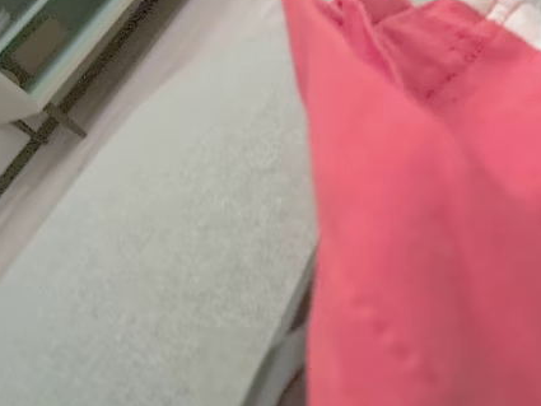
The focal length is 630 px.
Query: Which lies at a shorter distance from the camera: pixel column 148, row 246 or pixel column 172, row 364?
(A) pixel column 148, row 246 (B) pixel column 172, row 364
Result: (B) pixel column 172, row 364
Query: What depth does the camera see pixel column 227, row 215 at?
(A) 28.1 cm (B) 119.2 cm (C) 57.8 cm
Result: (A) 28.1 cm
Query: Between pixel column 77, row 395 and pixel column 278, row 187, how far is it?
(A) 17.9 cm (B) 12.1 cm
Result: (B) 12.1 cm
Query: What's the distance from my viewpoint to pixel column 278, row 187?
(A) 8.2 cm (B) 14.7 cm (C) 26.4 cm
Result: (C) 26.4 cm
